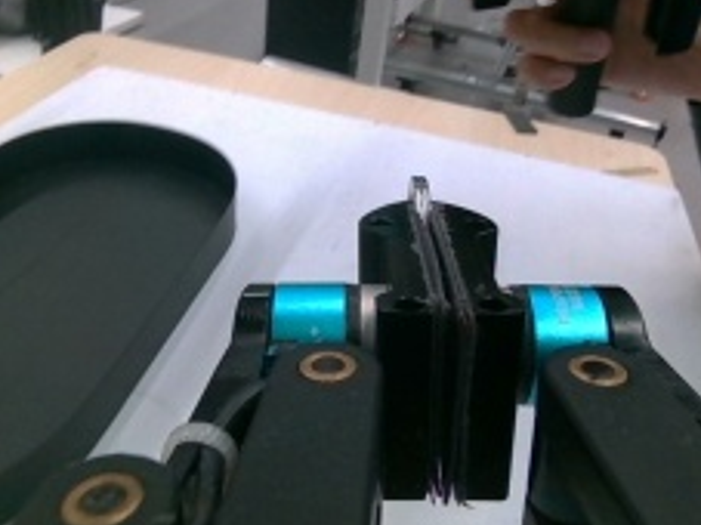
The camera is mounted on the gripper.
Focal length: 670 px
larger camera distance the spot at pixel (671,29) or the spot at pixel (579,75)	The spot at pixel (579,75).
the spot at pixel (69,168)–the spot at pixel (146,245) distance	4.0 inches.
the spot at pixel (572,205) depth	19.4 inches.
